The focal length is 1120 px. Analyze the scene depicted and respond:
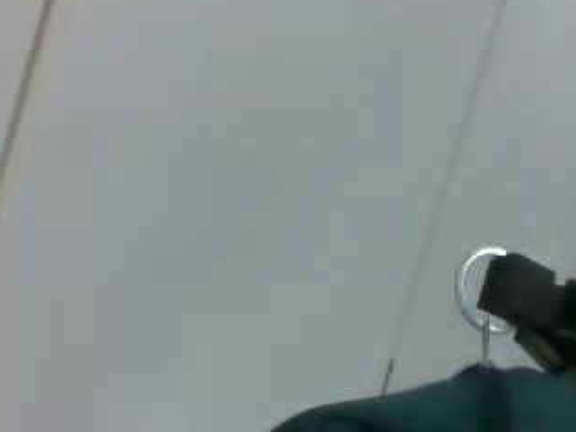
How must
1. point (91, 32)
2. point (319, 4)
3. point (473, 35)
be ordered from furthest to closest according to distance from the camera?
point (473, 35), point (319, 4), point (91, 32)

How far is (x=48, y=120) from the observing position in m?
0.513

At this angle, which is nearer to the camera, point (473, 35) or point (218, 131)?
point (218, 131)

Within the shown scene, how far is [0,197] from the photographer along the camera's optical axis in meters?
0.504

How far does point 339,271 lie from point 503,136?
7.70 inches

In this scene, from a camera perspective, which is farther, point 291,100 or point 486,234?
point 486,234

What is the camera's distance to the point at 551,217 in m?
0.929

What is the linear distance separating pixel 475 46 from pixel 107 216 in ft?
1.077

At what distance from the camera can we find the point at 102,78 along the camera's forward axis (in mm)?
530

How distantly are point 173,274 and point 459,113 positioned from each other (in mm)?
272

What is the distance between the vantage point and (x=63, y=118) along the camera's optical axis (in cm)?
51.9

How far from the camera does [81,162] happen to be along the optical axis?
1.750 feet

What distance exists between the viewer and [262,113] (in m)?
0.621

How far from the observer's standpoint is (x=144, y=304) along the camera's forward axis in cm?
59.0

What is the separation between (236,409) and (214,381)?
0.032 meters

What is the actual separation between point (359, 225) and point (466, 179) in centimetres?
12.4

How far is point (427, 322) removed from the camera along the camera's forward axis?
2.693 feet

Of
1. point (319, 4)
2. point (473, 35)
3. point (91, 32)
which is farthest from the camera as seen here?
point (473, 35)

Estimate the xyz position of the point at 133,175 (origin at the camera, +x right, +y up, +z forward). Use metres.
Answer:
(-0.077, 0.020, 0.560)

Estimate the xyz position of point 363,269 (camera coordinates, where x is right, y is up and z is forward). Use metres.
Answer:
(0.050, -0.035, 0.738)

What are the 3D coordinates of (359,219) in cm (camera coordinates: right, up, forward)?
(4.6, -0.2, 71.9)

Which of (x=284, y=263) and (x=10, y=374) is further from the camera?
(x=284, y=263)

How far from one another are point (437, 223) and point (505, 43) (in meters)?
0.136
